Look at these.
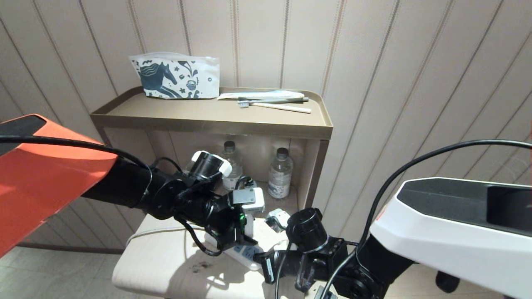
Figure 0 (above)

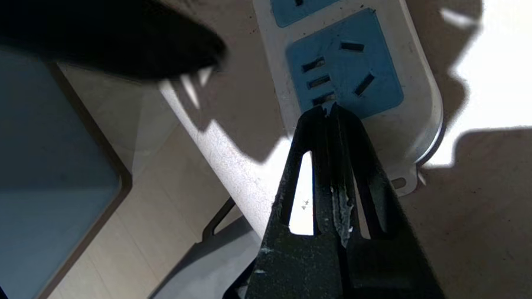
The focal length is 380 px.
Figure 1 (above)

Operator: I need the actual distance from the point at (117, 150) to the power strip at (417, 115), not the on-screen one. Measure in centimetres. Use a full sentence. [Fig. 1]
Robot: The straight-line distance between the point at (117, 150) and the power strip at (417, 115) is 127.4 cm.
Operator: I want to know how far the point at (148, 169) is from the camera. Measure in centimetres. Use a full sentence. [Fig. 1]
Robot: The range from the camera to the point at (148, 169) is 119.6 cm.
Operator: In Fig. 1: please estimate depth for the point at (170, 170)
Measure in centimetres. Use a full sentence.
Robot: The point at (170, 170) has a depth from the camera of 114.9 cm.
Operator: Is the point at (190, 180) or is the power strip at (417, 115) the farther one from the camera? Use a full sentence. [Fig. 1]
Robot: Looking at the point at (190, 180) and the power strip at (417, 115), the one further back is the point at (190, 180).
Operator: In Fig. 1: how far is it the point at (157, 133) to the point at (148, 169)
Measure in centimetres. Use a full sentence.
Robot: The vector from the point at (157, 133) to the point at (148, 169) has a length of 11.6 cm.
